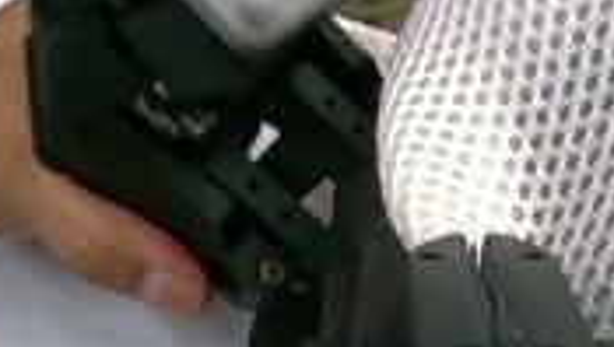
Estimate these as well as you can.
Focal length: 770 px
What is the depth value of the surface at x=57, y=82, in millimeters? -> Roughly 168 millimeters
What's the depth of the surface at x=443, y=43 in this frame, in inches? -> Roughly 6.2 inches
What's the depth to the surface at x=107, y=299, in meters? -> Roughly 0.265 meters
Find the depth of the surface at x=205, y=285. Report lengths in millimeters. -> Roughly 183 millimeters
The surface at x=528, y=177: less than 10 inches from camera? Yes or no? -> Yes
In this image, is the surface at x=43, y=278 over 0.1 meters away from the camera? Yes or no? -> Yes
